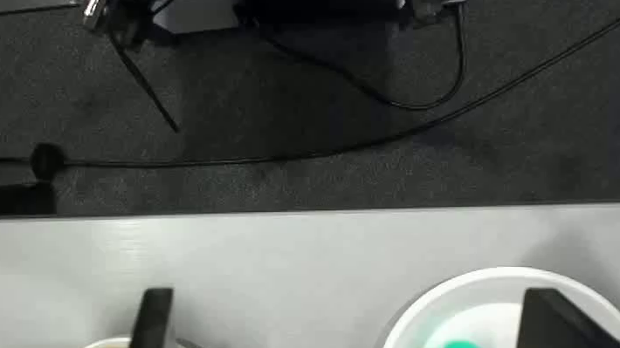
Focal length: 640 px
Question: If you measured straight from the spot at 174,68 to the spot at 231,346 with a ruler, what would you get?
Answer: 0.85 meters

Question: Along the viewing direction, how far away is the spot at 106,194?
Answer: 1.35 meters

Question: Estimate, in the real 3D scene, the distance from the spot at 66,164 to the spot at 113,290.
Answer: 0.84 meters

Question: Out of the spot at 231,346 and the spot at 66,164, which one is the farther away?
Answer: The spot at 66,164

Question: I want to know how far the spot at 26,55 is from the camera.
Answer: 1.34 meters

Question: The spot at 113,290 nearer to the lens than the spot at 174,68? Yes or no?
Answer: Yes

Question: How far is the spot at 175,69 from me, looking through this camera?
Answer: 1.32 meters

